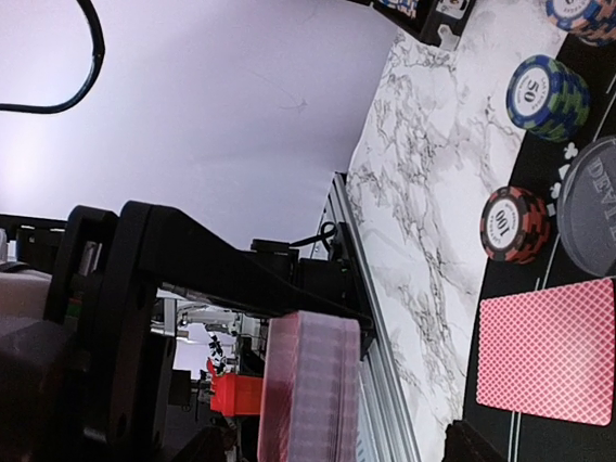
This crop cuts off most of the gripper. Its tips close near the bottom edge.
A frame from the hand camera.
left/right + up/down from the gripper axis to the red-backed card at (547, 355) 10.4 cm right, 2.5 cm down
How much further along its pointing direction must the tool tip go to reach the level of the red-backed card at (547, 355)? 5.8 cm
